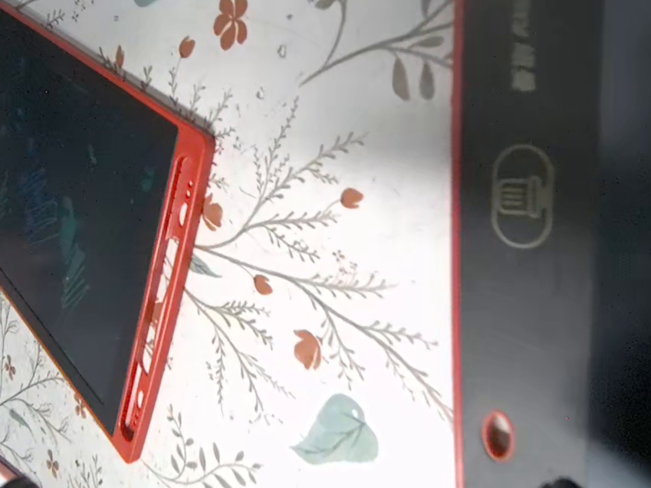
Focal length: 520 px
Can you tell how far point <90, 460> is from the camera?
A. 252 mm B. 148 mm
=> A
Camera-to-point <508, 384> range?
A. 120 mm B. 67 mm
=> A
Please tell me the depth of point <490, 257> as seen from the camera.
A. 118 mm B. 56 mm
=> A
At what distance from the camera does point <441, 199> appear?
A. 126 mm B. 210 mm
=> A
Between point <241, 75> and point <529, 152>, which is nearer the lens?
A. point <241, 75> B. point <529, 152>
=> B
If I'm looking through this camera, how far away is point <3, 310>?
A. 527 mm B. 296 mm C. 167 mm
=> B
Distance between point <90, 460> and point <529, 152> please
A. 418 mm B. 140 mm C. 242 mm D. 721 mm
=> C
